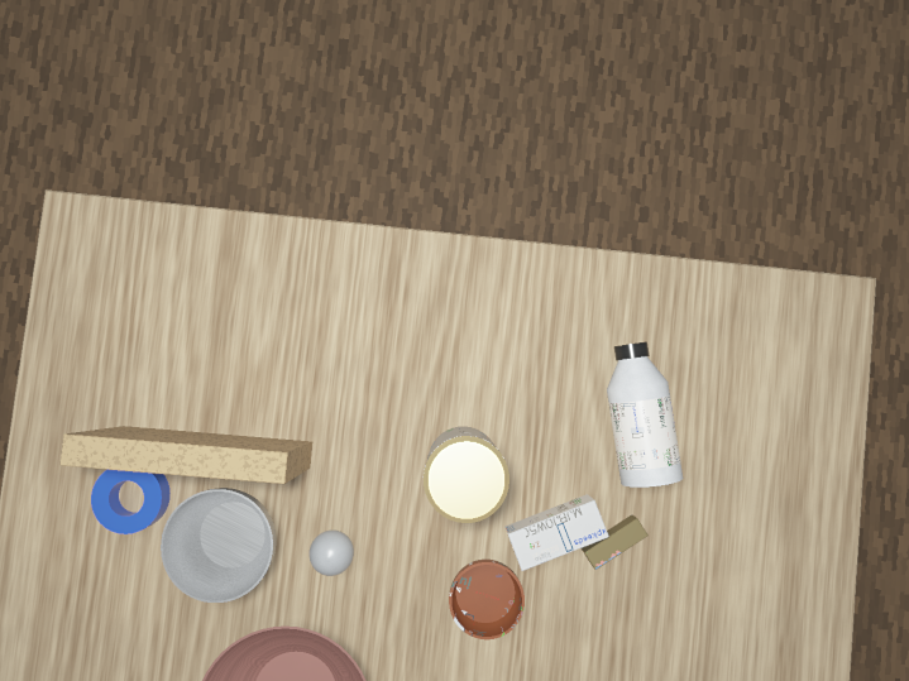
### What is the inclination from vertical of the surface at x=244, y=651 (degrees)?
38°.

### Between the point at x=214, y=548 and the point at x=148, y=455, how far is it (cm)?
13 centimeters.

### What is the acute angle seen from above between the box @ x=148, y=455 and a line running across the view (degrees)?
5°.

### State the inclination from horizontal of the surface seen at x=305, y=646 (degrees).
44°.

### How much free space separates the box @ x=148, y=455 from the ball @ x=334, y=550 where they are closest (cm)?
6 centimeters.

